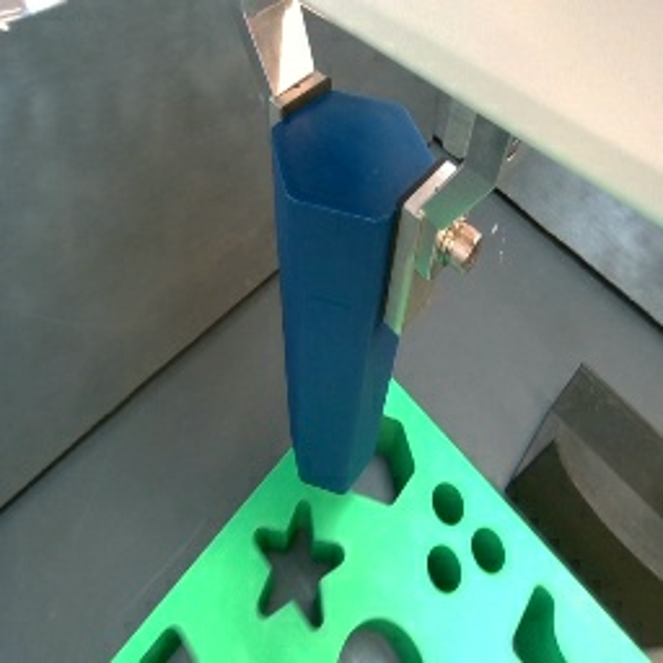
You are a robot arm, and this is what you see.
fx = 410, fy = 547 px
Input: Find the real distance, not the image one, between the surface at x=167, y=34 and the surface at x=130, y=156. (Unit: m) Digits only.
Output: 0.078
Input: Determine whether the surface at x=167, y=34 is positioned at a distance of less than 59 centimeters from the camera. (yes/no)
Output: Yes.
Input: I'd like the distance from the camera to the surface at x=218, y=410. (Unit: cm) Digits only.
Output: 33.5
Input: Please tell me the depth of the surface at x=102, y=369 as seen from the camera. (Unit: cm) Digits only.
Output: 31.1
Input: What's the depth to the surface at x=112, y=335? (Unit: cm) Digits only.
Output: 31.2
